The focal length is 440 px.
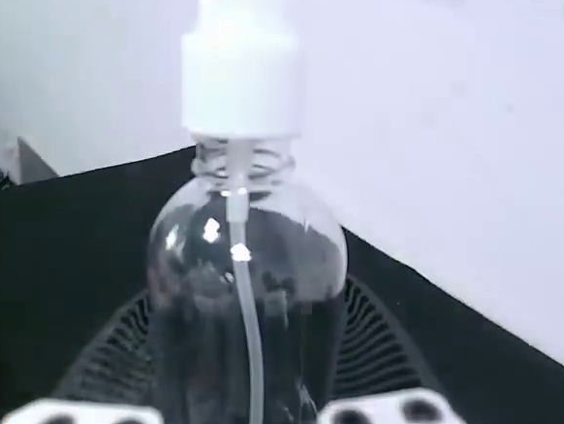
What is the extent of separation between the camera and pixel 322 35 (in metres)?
0.41

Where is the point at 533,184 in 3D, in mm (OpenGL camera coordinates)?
(198, 21, -342)

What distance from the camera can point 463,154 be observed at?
36.9 cm

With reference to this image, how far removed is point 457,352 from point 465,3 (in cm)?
26.1

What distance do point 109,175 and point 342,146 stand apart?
228 millimetres

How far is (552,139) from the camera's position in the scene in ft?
1.06

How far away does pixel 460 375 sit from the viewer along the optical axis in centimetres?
30.2

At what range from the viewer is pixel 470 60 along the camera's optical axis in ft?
1.11

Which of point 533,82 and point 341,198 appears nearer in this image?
point 533,82

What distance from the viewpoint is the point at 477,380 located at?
0.985 feet

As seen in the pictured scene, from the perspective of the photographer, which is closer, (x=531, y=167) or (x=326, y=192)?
(x=531, y=167)

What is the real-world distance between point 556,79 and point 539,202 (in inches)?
3.71

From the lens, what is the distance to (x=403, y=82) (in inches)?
14.91

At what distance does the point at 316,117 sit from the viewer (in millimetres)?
449

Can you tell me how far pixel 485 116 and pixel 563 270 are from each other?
136 mm

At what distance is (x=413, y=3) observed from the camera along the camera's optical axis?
35.3 centimetres

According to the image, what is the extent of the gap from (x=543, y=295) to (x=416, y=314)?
0.11 metres

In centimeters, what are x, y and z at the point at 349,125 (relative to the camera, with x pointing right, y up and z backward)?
(6.6, 8.5, -42.8)

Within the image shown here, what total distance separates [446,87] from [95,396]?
351 mm

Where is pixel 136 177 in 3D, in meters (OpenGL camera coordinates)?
(-0.141, 0.034, -0.426)

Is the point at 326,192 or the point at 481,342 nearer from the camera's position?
the point at 481,342
